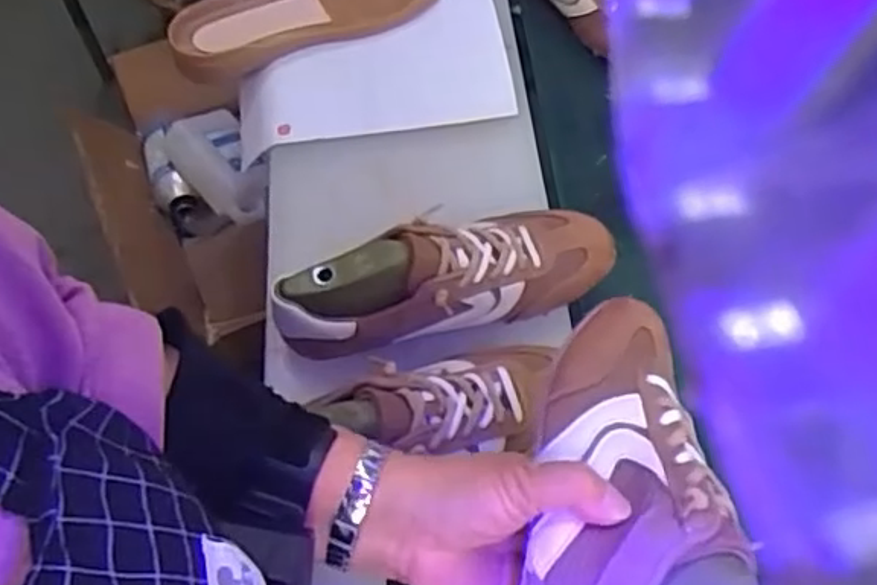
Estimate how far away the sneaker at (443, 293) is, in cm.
64.6
